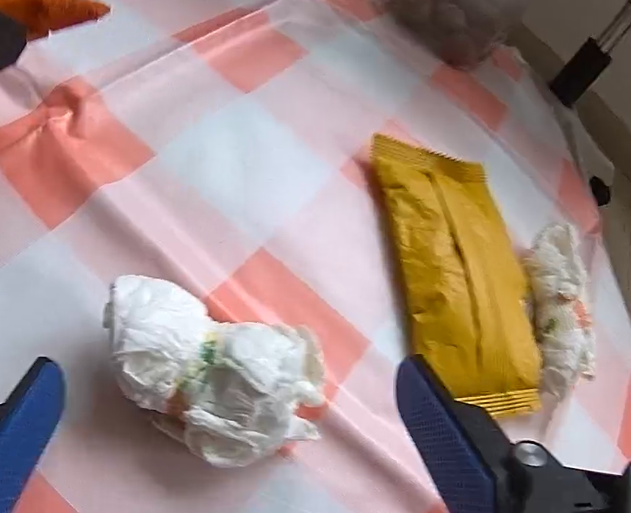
The flat mustard-yellow foil snack packet at (455, 270) nearer to the lens than the crumpled white tissue wad at (220, 369)? (Y/N) -> N.
The spot at (464, 413) nearer to the lens than the spot at (479, 214)? (Y/N) -> Y.
The spot at (95, 173) nearer to the lens than the spot at (492, 15)? (Y/N) -> Y.
The spot at (601, 191) nearer to the lens than the spot at (33, 48)? (Y/N) -> N.
How far is the spot at (444, 233) from me, looking through this camera? Roughly is fine. -> Around 0.19 metres.
Please compute the straight-line distance between the flat mustard-yellow foil snack packet at (455, 270) and the crumpled white tissue wad at (220, 369). Roughly is fine. -> Around 0.11 metres.
Distance between the spot at (95, 173) and the spot at (444, 233) please
Roughly is fine. -> Around 0.15 metres.
